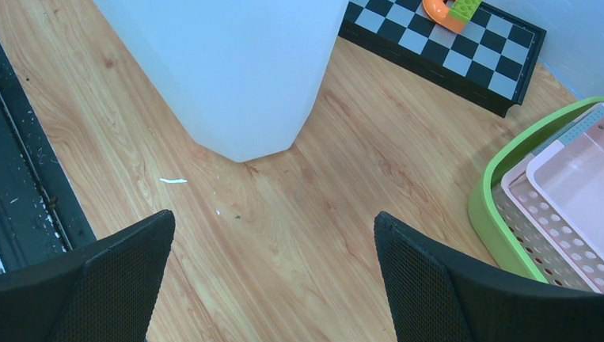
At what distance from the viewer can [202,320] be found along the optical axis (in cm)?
37.4

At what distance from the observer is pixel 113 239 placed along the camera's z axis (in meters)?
0.104

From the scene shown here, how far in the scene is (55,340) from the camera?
0.234 ft

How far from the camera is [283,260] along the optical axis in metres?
0.409

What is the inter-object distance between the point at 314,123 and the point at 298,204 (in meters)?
0.122

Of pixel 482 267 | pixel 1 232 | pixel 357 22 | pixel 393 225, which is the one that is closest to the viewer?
pixel 482 267

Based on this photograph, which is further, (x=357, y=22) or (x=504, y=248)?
(x=357, y=22)

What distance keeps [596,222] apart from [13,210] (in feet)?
2.342

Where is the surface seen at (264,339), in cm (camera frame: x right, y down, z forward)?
(-4.2, 18.8, 37.5)

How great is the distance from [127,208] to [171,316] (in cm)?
14.0

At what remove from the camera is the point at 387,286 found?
0.131m

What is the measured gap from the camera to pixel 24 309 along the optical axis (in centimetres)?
6.3

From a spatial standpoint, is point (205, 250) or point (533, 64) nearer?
point (205, 250)

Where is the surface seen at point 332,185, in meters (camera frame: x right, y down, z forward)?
(0.040, 0.019, 0.452)

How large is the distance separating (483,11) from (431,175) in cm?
28.9

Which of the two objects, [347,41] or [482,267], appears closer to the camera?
[482,267]

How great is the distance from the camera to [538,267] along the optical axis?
38.9 centimetres

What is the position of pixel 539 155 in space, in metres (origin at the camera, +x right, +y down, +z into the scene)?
(0.244, -0.016, 0.359)

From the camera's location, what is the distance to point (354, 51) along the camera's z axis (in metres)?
0.538

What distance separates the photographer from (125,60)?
1.584 ft

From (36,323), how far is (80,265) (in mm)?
18

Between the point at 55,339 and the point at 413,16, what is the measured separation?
22.72 inches

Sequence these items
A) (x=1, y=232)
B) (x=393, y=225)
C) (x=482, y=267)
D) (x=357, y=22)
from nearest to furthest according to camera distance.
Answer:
(x=482, y=267)
(x=393, y=225)
(x=1, y=232)
(x=357, y=22)
